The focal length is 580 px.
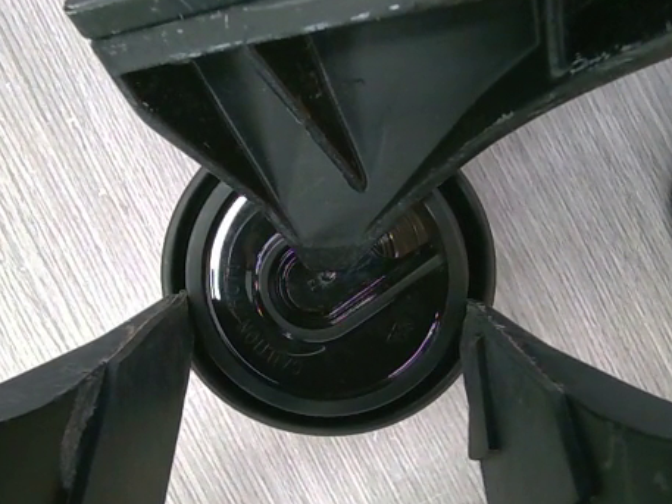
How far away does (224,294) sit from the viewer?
0.144 metres

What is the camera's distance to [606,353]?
0.246 m

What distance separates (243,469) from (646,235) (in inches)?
7.94

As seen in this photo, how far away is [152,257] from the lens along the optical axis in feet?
0.829

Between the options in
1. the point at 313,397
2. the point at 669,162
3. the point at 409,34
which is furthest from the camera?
the point at 669,162

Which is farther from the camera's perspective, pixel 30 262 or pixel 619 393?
pixel 30 262

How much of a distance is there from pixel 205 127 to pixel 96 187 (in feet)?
0.567

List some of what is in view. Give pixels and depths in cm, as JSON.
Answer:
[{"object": "glossy black lid", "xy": [328, 297], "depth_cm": 14.4}]

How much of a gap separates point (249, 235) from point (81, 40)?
0.166 metres

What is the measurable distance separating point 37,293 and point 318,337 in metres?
0.171

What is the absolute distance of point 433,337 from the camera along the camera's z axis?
0.467ft

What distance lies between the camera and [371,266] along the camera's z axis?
0.143 meters

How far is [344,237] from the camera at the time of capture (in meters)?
0.127

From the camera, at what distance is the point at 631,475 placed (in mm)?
65

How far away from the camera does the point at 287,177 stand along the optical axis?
4.59 inches

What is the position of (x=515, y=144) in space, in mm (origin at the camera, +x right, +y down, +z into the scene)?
(76, -46, 243)

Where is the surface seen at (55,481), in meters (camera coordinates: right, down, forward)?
(-0.037, 0.030, 0.076)

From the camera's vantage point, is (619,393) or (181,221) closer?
(619,393)
